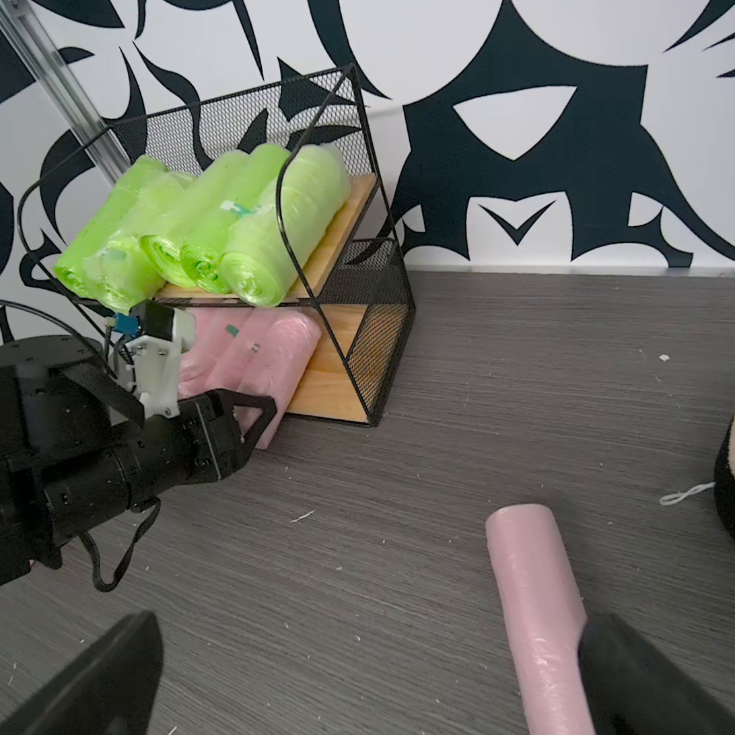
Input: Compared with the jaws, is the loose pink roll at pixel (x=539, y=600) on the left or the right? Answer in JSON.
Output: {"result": "right"}
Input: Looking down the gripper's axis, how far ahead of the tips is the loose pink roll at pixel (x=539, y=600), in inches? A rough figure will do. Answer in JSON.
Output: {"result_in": 5}
